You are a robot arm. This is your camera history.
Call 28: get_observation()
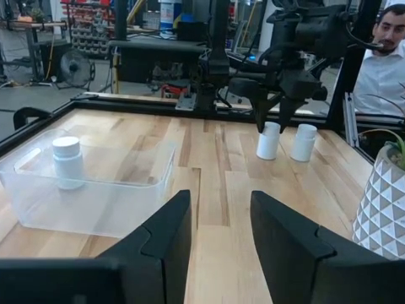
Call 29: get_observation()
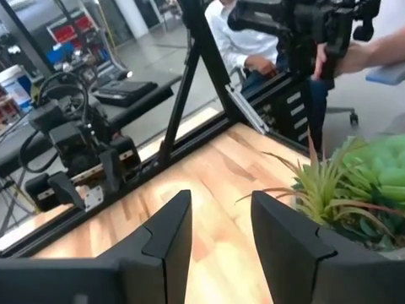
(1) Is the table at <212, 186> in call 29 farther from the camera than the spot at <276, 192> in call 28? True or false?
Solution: true
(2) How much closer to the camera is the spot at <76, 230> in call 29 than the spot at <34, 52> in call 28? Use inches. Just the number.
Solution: 89.5
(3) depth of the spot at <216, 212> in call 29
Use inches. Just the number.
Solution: 20.4
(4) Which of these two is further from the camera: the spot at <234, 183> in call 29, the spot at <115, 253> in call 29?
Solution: spot at <234, 183> in call 29
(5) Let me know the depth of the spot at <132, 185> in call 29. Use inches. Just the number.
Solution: 26.9
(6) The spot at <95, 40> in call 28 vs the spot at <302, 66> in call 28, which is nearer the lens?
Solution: spot at <302, 66> in call 28
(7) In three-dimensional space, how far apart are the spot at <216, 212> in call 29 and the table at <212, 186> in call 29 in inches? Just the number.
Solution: 3.1
